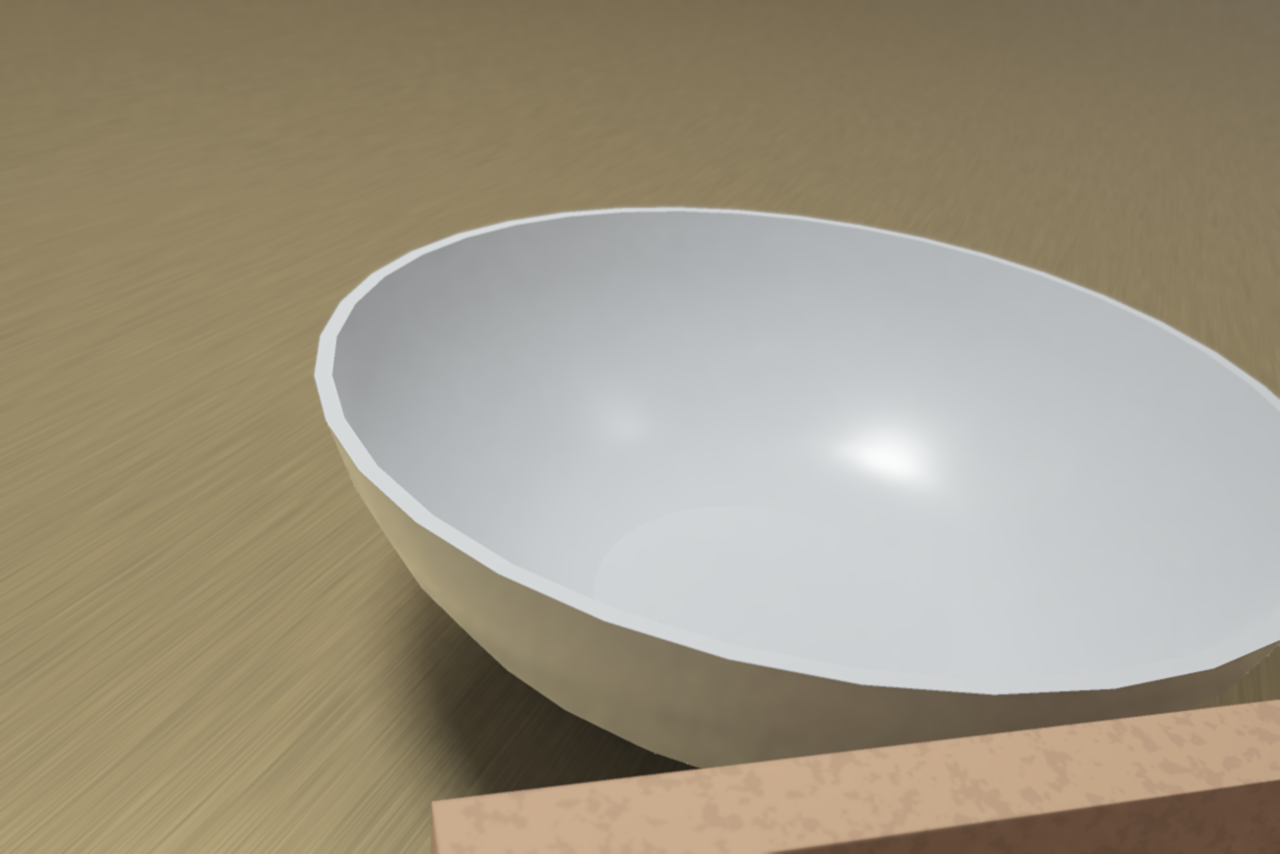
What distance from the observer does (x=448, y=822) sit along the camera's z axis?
0.102 meters

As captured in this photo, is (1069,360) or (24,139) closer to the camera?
(1069,360)

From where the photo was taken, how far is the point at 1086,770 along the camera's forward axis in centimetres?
11.6

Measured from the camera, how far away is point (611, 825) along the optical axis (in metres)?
0.103

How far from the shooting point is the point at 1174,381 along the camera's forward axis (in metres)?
0.258

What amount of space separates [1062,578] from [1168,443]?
1.50 inches

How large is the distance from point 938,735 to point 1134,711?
0.028 meters

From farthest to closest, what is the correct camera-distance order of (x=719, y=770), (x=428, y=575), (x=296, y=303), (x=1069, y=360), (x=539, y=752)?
(x=296, y=303) > (x=1069, y=360) > (x=539, y=752) > (x=428, y=575) > (x=719, y=770)

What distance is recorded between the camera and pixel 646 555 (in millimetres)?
266

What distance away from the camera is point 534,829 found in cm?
10.2

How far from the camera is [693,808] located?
106 millimetres

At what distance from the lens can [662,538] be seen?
10.75 inches

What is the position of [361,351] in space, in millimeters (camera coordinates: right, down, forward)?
(-55, -15, 227)

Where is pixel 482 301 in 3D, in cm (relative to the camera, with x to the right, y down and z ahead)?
(-3.8, -3.0, 27.5)

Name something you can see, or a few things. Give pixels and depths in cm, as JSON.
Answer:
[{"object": "bowl", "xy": [807, 480], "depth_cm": 29.9}]

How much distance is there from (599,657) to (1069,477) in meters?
0.159

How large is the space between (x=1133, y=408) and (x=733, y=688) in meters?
0.160

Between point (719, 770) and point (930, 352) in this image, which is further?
point (930, 352)
